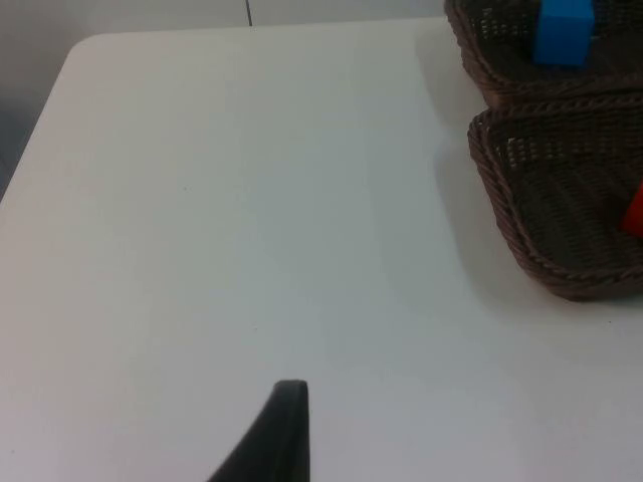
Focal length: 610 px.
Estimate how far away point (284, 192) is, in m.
0.565
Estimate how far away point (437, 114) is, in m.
0.626
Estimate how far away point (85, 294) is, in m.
0.500
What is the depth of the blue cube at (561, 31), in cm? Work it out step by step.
Physical size ≈ 5.0 cm
Edge pixels: (537, 29), (590, 34)
Size in pixels = √((590 − 537)² + (34 − 29)²) = 53 px
Distance = focal length × physical size ÷ size in pixels = 610 × 5.0 ÷ 53 = 57.5 cm
